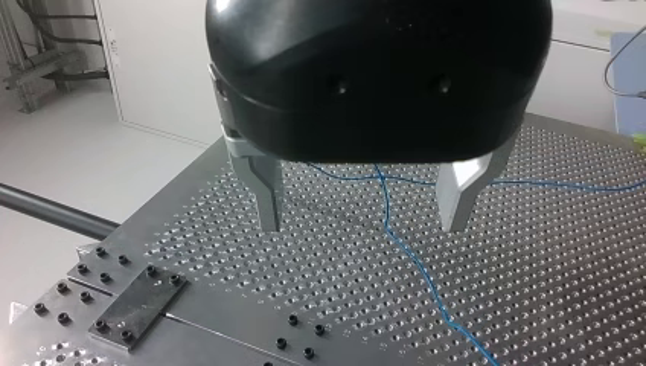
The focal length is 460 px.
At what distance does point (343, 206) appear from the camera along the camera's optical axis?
65.5 centimetres

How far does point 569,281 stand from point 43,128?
2.040 meters

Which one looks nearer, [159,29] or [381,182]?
[381,182]

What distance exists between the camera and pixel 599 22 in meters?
1.235

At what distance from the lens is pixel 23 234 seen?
151.2 cm

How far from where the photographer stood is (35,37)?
200.8cm

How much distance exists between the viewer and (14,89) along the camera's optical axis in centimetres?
194.4

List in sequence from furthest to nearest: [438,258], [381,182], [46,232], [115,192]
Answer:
[115,192] > [46,232] > [381,182] > [438,258]

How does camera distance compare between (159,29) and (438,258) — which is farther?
(159,29)

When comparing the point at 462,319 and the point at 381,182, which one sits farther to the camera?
the point at 381,182

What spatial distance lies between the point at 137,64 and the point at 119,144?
1.078 ft

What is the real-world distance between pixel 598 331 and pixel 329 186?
1.255 ft

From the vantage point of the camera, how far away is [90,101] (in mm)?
2132

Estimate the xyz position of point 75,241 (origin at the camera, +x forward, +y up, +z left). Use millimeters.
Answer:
(1505, -143, 819)

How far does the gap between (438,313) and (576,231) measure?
283 millimetres

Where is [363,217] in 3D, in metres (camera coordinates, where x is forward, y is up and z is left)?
(0.639, -0.027, -0.048)

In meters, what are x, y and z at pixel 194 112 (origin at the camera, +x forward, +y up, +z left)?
(1.847, 0.340, 0.534)

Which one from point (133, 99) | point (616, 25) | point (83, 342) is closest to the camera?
point (83, 342)

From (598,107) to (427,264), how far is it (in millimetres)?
1026

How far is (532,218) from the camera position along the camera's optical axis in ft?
2.213

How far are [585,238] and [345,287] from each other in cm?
36.2

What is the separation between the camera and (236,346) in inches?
18.17

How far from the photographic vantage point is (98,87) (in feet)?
7.364
